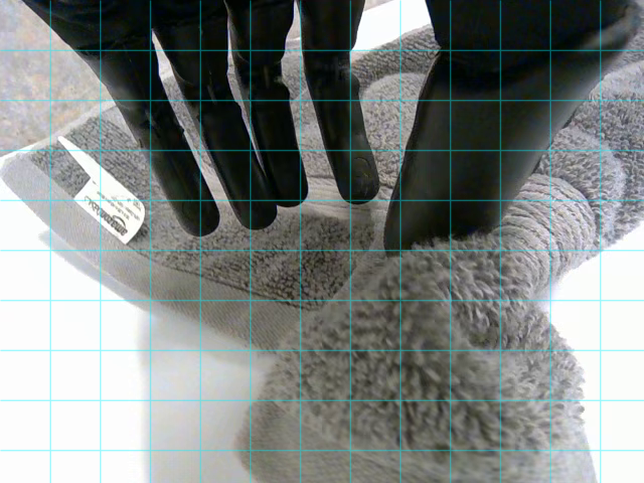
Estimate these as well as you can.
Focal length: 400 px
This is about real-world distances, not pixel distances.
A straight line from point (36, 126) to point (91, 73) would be 4.1 inches long.
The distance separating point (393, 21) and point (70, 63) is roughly 19.1 inches.
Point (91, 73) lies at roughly 21.4 inches from the camera.
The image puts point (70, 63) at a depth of 20.7 inches.
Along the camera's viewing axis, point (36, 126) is 20.9 inches out.
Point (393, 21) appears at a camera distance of 25.2 inches.
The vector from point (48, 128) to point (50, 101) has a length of 1.4 inches.
